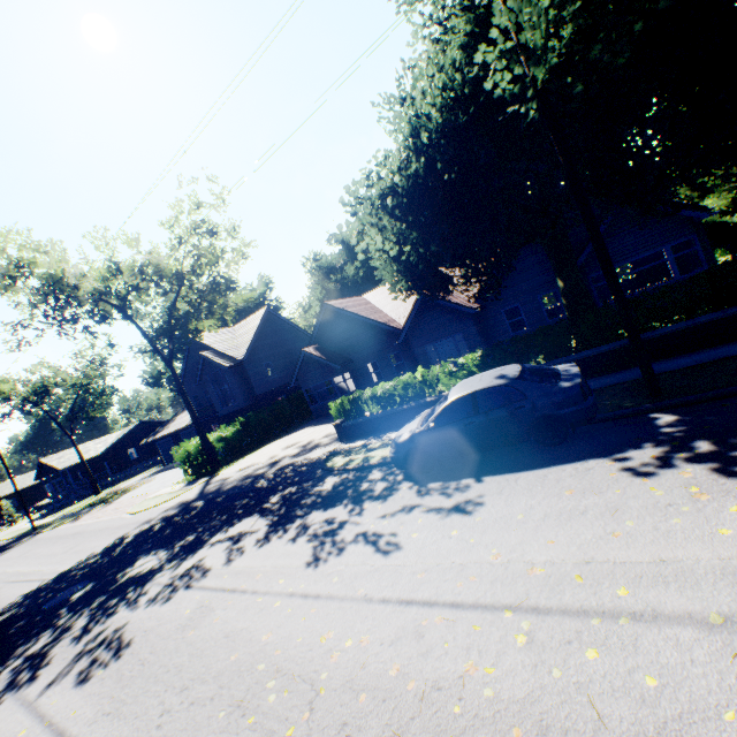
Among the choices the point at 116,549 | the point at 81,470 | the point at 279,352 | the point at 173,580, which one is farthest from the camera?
the point at 81,470

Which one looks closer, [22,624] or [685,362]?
[685,362]

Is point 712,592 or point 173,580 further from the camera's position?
point 173,580

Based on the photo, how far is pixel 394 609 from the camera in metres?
4.85

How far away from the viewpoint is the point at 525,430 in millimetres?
7789

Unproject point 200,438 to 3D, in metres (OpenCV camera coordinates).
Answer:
(-10.82, 4.50, 23.80)

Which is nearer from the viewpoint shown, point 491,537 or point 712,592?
point 712,592

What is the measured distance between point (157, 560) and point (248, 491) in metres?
4.05

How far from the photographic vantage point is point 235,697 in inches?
177

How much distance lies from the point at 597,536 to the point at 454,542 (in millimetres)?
1989

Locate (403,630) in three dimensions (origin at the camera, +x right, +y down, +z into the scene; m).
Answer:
(0.42, 3.16, 4.44)

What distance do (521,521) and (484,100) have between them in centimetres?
1025

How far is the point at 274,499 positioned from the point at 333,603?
703cm

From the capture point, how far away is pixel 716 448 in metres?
5.42

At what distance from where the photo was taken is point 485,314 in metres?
21.6

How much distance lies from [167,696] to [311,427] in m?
20.1

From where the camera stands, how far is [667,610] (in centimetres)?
340

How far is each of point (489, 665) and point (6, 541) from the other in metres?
47.0

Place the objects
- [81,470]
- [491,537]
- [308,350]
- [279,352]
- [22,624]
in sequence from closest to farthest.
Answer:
[491,537], [22,624], [308,350], [279,352], [81,470]

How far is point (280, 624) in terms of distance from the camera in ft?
18.1

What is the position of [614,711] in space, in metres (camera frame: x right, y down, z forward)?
(1.88, 2.62, 2.82)

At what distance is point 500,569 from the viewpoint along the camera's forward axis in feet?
15.7

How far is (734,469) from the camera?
4.85 m
